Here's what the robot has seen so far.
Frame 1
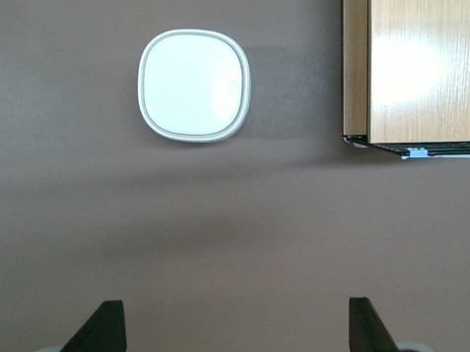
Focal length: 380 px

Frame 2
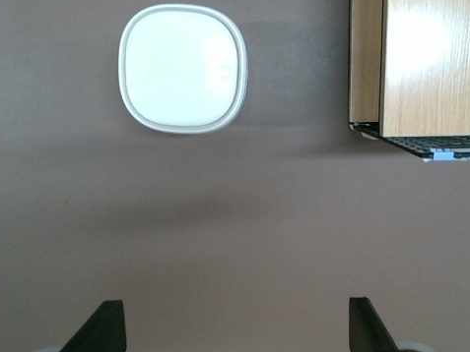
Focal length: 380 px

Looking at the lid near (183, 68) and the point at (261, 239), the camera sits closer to the lid near (183, 68).
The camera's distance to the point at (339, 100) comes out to 51.6 cm.
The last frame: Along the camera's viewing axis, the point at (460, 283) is 56.2 cm out.
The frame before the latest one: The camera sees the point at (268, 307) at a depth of 62.4 cm.
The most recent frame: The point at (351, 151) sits 53.0 cm from the camera.
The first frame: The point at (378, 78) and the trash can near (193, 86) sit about 20.9 cm from each other.
